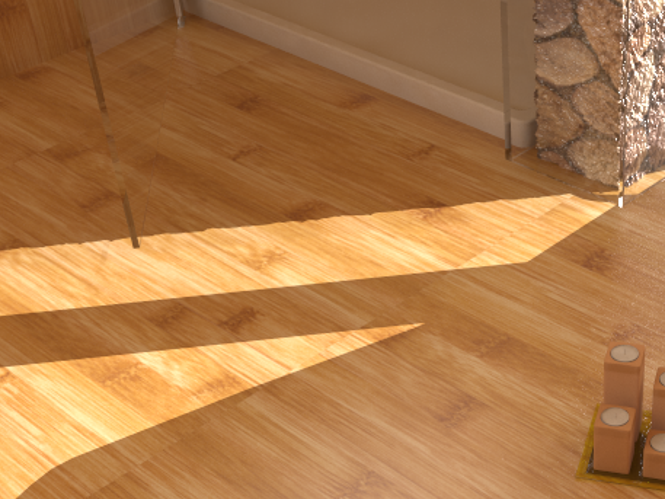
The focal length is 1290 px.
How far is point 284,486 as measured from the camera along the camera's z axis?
1.57 meters

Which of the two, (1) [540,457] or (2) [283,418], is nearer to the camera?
(1) [540,457]

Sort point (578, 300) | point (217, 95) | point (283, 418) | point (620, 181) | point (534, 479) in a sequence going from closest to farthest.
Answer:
1. point (534, 479)
2. point (283, 418)
3. point (578, 300)
4. point (620, 181)
5. point (217, 95)

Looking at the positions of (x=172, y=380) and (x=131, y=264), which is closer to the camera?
(x=172, y=380)

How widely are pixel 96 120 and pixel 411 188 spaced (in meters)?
0.67

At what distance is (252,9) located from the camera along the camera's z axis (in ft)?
8.92

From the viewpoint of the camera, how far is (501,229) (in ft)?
6.59

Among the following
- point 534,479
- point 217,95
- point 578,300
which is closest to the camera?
point 534,479

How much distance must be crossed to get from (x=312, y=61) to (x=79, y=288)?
2.67 ft

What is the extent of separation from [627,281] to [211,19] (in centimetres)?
129

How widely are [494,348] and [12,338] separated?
2.27 ft

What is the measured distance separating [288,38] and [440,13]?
0.33 meters

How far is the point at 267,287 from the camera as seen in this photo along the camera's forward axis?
1.94 m

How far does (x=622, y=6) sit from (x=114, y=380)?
35.0 inches

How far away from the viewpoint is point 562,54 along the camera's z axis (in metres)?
1.99

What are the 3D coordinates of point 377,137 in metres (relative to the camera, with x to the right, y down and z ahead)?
(0.08, -0.20, 2.30)

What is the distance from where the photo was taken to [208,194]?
2.19 m

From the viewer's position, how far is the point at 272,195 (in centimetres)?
217

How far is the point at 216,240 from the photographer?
2.07 meters

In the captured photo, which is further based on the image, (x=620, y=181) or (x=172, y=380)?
(x=620, y=181)

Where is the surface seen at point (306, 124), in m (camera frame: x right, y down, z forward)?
(-0.05, -0.23, 2.37)

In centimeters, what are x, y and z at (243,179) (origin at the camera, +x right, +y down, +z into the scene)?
(-15, -12, 222)

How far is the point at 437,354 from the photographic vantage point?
69.3 inches
